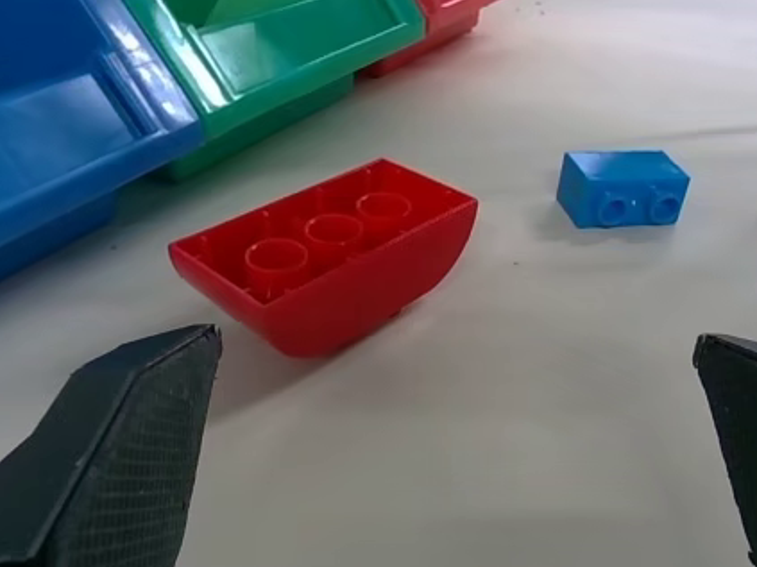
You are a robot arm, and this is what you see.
Input: Splitting the image with a vertical line between the blue brick at (x=625, y=188) and the red brick at (x=328, y=253), is the blue brick at (x=625, y=188) in the left or right part? Format: JSON
Output: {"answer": "right"}
Input: Panning which way, right or left, would be sensible if you want the blue brick at (x=625, y=188) centred in the shot? Format: JSON
Output: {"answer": "right"}
